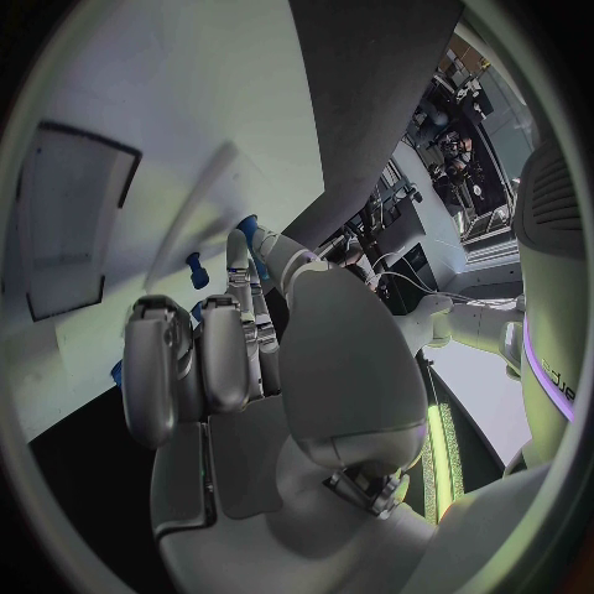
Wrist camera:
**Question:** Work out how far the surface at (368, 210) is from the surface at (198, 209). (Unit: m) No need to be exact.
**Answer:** 0.76 meters.

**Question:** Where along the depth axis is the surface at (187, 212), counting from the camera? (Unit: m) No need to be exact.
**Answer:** 0.08 meters.

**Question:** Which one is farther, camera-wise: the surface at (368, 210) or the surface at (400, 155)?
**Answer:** The surface at (400, 155).

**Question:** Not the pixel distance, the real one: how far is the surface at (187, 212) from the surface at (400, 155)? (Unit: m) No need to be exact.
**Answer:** 3.16 meters.

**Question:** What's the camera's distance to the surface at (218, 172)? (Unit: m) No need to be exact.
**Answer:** 0.08 meters.

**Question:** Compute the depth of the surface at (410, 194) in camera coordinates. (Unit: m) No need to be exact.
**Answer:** 1.14 meters.

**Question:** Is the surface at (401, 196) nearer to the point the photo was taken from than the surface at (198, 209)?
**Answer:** No.

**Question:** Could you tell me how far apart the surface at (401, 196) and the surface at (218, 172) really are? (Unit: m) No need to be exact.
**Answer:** 1.72 meters.

